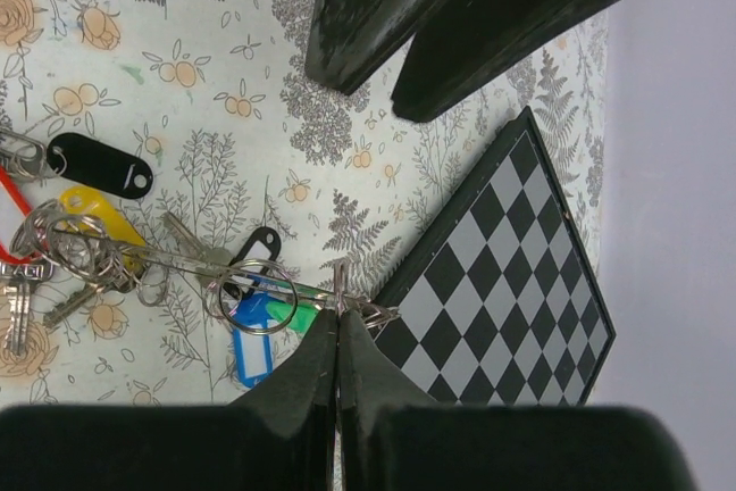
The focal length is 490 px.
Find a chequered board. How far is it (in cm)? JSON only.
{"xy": [498, 339], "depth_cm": 42.2}
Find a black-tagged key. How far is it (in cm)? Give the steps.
Pixel: (93, 164)
Edge pixels: (92, 186), (107, 146)
Apparent span = √((107 - 92)² + (186 - 146)²) = 43 px
True span ≈ 2.1 cm
Depth = focal length × true span / apparent span = 490 × 2.1 / 43 = 23.9 cm
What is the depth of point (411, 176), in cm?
37.3
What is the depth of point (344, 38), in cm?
10.3
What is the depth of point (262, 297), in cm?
29.4
